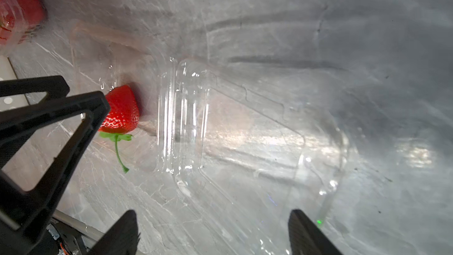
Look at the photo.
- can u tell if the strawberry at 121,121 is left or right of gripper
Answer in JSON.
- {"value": "left"}
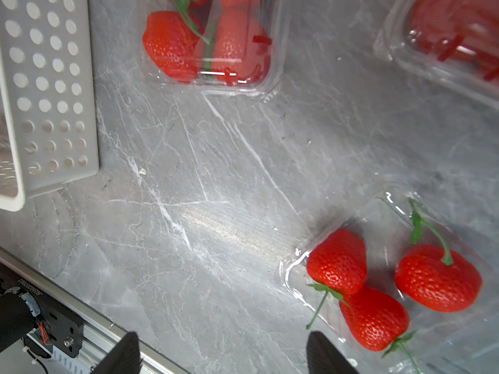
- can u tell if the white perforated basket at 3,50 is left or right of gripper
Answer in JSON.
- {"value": "left"}
